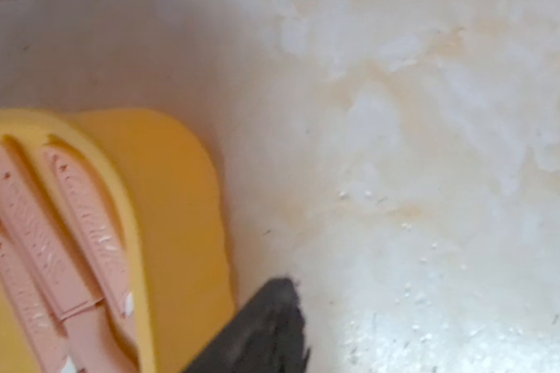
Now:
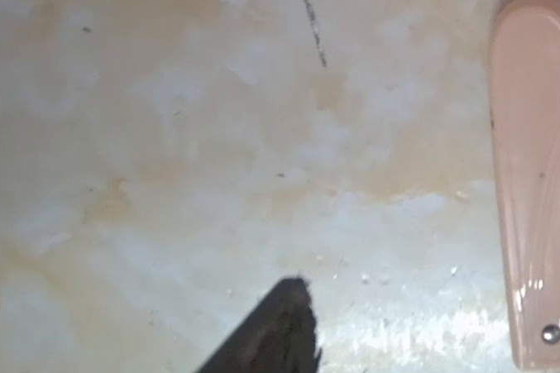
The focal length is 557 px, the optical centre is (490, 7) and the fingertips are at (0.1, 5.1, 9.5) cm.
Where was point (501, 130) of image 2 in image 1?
out of view
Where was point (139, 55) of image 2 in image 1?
out of view
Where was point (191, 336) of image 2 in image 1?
[484, 150]
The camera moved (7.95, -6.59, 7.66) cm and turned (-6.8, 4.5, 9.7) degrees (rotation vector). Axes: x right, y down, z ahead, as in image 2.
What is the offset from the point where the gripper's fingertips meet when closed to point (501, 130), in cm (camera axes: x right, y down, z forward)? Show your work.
In image 1: out of view, so can't triangulate
Estimated depth ≈ 15.6 cm
Right of the camera ≈ 0.3 cm
Down from the camera ≈ 3.2 cm
From the fingertips = (right, down, depth) − fingertips = (0.3, 3.2, 15.6) − (0.1, 5.1, 9.5) = (0.2, -1.9, 6.1) cm
Would the fingertips close on that exact spot? no
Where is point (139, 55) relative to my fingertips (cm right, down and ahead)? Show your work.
In image 1: out of view, so can't triangulate
Estimated depth ≈ 16.4 cm
Right of the camera = (x − centre x) × depth ÷ focal length = (139 − 490) × 16.4 ÷ 557 = -10.3 cm
Down from the camera = (y − centre y) × depth ÷ focal length = (55 − 7) × 16.4 ÷ 557 = 1.4 cm
From the fingertips = (right, down, depth) − fingertips = (-10.3, 1.4, 16.4) − (0.1, 5.1, 9.5) = (-10.4, -3.7, 6.9) cm
Would the fingertips close on that exact spot? no
